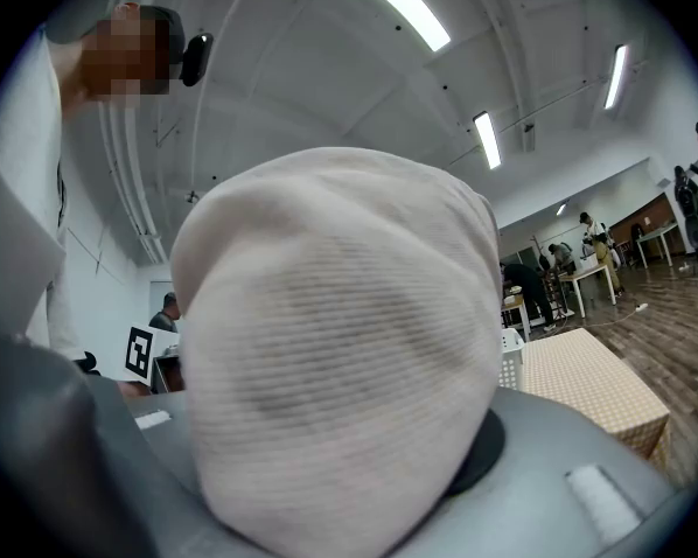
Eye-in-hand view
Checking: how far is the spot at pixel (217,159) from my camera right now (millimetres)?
1939

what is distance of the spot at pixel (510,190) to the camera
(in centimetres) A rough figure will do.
249

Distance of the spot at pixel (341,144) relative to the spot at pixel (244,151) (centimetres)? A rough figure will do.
144

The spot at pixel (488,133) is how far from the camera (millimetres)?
1346

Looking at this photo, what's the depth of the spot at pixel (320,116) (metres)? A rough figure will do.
1.82

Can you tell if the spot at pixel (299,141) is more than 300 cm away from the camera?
no

